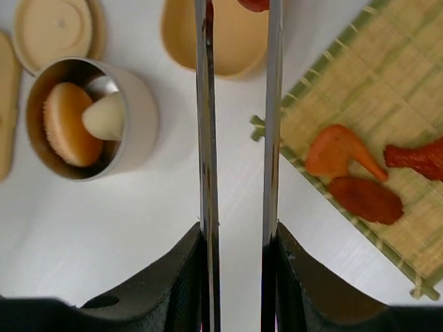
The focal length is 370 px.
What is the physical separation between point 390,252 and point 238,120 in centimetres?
18.6

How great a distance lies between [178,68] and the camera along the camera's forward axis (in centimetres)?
37.7

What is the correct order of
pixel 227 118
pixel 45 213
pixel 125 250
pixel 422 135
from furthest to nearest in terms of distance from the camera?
pixel 45 213 → pixel 125 250 → pixel 227 118 → pixel 422 135

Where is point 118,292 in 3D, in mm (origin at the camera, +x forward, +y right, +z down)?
(81, -22, 27)

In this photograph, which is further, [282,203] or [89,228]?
[89,228]

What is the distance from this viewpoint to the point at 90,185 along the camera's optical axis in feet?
1.402

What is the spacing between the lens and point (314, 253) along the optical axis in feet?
1.141

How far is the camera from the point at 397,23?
0.299 m

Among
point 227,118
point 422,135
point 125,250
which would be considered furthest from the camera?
point 125,250

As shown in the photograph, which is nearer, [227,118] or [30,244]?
[227,118]

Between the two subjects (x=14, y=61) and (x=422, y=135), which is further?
(x=14, y=61)

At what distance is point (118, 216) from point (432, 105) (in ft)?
1.098

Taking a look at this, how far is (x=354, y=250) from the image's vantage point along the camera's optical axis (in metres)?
0.335

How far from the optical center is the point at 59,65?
14.17 inches

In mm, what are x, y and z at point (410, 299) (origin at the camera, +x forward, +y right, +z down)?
(323, 175, 124)

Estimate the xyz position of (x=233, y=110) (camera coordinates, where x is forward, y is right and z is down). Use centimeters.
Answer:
(36.2, 1.2, -5.4)

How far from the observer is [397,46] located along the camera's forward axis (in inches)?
11.90

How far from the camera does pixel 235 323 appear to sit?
1.265 feet

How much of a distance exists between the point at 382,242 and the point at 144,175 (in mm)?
249

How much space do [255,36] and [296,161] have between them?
122 millimetres

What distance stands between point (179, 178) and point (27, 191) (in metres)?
0.203

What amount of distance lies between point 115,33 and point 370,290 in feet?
1.196

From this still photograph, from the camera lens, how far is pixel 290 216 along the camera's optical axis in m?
0.353
